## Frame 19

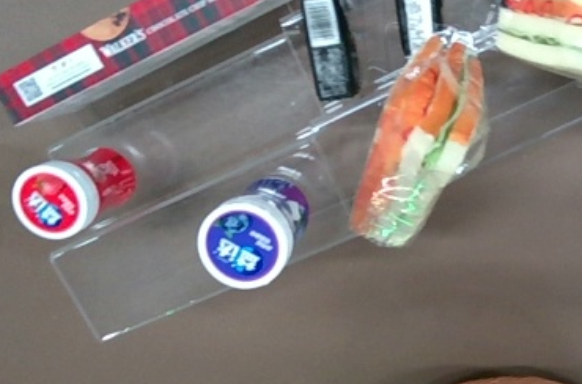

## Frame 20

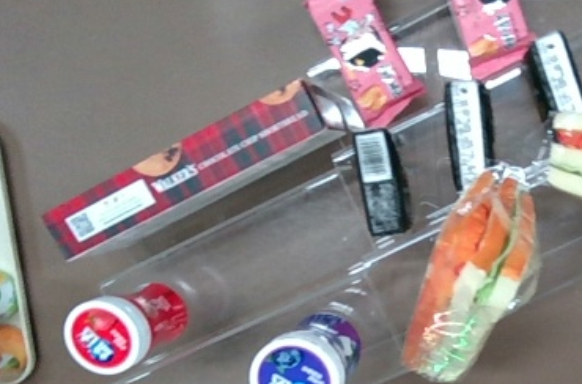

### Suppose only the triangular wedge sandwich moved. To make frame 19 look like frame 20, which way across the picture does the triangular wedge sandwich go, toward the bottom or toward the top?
Toward the bottom

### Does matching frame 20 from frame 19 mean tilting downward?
No

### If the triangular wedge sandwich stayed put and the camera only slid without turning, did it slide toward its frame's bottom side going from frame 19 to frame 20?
No

